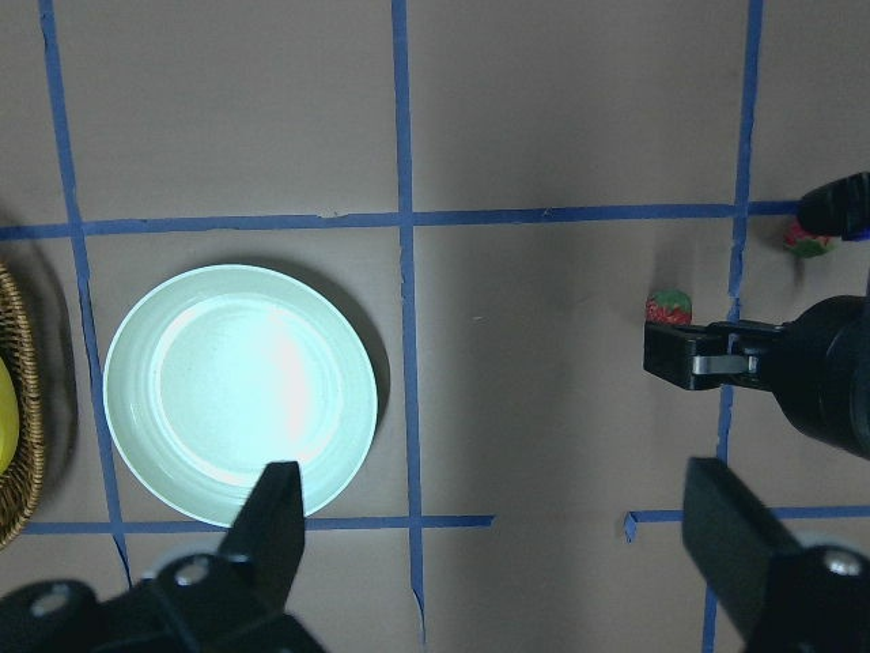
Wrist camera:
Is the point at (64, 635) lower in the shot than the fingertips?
yes

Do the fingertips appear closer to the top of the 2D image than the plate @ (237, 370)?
no

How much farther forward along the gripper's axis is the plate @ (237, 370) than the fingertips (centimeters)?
30 cm

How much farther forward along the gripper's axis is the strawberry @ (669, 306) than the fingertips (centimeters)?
29 cm

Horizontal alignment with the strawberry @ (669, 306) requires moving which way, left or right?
right

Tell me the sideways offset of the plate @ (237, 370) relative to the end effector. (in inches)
left: 7 in

